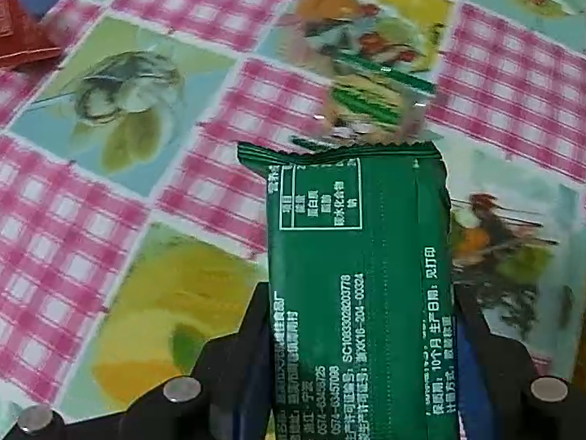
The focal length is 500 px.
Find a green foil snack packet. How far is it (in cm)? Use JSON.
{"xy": [359, 219], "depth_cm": 10.8}
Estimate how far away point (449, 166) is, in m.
0.308
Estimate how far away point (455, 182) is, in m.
0.304
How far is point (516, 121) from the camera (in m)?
0.334
